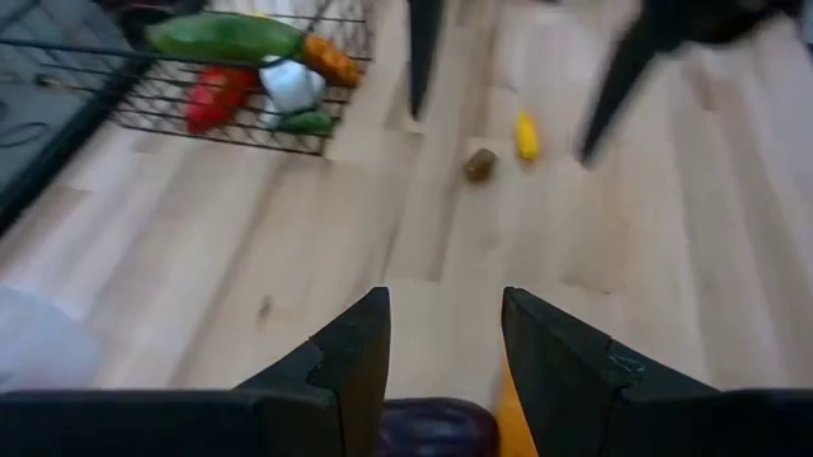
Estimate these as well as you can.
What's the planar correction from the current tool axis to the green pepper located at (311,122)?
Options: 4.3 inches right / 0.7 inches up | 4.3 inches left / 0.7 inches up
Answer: 4.3 inches left / 0.7 inches up
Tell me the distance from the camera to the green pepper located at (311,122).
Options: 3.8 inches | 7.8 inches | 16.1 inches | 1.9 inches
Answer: 16.1 inches
